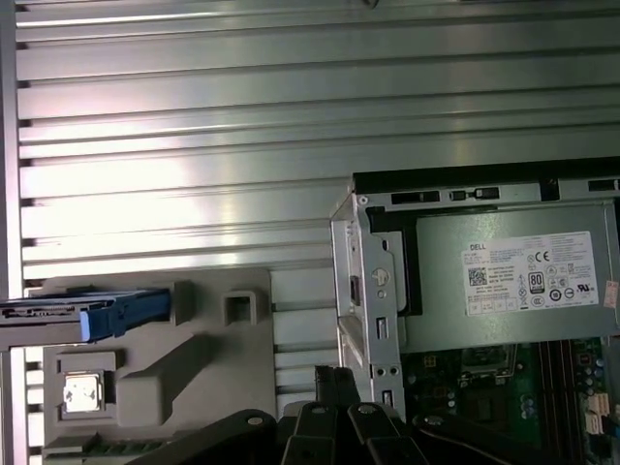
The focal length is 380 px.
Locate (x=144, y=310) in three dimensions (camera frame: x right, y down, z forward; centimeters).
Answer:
(-12.1, 5.3, 28.0)

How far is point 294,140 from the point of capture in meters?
0.381

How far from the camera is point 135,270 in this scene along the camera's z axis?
371mm

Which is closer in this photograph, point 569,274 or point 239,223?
point 569,274

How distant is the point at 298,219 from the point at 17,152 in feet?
0.937

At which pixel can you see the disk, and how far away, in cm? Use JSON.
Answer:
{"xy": [88, 312], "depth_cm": 20.6}

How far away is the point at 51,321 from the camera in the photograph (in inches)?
8.47

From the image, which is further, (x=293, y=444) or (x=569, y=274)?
(x=569, y=274)

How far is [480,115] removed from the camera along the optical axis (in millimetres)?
385

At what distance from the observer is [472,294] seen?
0.217 meters

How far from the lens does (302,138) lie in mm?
381

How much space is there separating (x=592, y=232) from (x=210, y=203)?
1.004 ft

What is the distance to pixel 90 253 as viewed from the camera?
0.371 metres

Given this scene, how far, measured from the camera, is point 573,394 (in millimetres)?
350

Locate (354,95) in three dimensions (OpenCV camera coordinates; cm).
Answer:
(4.4, -14.3, 38.4)

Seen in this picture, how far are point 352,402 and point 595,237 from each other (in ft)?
0.611

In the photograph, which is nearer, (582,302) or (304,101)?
(582,302)

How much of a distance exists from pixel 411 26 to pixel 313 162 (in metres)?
0.173
